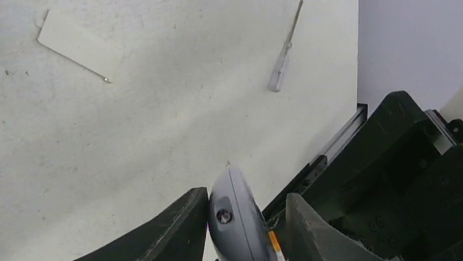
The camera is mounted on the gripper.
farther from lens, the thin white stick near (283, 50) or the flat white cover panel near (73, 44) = thin white stick
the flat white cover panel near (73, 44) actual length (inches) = 2.3
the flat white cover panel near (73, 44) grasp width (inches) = 0.9
